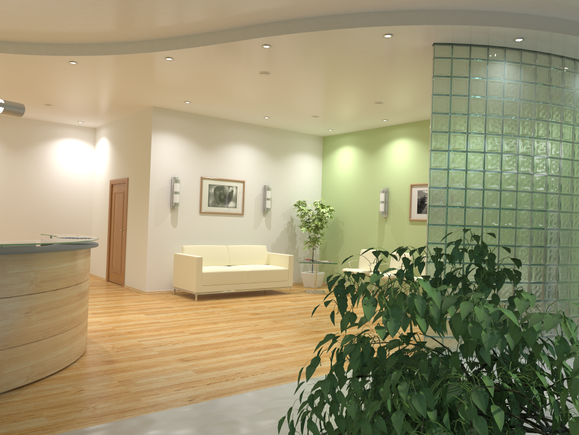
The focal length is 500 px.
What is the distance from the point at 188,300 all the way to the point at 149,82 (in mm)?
3550

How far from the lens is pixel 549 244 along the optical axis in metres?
5.60

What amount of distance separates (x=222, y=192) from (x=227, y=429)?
688 cm

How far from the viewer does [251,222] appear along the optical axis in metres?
10.3

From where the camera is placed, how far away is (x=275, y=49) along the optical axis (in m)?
5.77

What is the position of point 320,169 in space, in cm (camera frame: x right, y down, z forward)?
(72, -109, 1145)

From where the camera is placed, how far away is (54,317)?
425cm

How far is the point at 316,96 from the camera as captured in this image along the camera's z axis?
7.82 m

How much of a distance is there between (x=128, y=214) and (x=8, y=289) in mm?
6018

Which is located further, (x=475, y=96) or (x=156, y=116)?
(x=156, y=116)

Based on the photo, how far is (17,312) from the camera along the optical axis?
12.7ft

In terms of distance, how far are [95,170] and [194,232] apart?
11.3ft

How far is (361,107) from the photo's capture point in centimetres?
846

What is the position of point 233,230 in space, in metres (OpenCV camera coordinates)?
(-1.12, 0.27, 10.02)

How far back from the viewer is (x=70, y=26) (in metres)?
5.70

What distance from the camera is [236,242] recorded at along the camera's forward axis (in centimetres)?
1007

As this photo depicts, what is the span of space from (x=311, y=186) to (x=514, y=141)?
20.1ft

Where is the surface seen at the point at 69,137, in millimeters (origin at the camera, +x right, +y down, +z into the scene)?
(-4865, -1759, 11104)

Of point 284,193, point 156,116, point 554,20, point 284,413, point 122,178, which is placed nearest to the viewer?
point 284,413

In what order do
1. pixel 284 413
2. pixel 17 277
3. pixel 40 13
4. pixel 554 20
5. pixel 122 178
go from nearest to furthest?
1. pixel 284 413
2. pixel 17 277
3. pixel 554 20
4. pixel 40 13
5. pixel 122 178

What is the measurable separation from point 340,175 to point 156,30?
6.01 meters

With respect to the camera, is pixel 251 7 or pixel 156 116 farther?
pixel 156 116

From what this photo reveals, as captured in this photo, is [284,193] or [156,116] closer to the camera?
[156,116]
